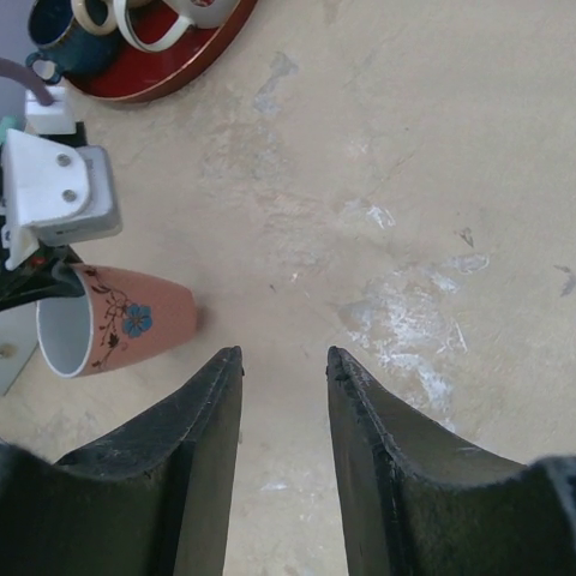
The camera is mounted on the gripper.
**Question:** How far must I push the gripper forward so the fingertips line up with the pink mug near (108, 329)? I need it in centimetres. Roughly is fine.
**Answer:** Close to 14 cm.

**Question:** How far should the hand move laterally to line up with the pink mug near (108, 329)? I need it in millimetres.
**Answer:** Should be 119 mm left.

